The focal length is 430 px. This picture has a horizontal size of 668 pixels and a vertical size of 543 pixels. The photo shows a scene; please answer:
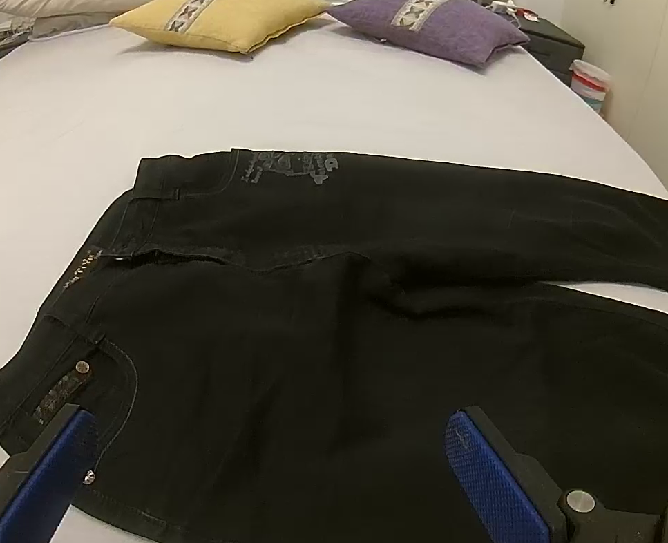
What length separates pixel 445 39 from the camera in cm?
89.2

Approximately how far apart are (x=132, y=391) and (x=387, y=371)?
7.64 inches

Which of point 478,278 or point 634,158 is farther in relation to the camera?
point 634,158

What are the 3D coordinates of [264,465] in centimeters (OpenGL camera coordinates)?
(-4.4, -12.8, -26.2)

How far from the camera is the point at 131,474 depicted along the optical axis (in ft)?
0.803

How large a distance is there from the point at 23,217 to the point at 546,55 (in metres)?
2.097

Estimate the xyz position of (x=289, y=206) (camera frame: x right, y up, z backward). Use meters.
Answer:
(-0.047, 0.070, -0.459)

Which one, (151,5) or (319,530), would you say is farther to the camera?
(151,5)

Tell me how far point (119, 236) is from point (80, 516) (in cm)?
28.5

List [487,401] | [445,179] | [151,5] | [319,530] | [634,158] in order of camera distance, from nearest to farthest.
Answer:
[319,530]
[487,401]
[445,179]
[634,158]
[151,5]

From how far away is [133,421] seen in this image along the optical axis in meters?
0.271

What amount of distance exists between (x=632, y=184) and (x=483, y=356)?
0.528 m

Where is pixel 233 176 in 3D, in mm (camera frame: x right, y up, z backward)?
(-117, 113, -492)

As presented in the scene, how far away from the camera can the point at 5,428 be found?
0.249 meters

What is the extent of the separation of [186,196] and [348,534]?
1.265ft

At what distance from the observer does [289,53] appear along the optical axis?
0.870 metres

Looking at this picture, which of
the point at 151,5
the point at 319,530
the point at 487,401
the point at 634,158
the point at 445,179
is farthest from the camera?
the point at 151,5

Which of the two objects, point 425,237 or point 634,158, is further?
point 634,158

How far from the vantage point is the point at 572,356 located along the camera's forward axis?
0.344 m

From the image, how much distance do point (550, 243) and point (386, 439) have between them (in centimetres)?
29.4

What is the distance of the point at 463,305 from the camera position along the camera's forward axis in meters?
0.374

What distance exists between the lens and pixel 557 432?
0.294 metres

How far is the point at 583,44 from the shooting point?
165.1 cm
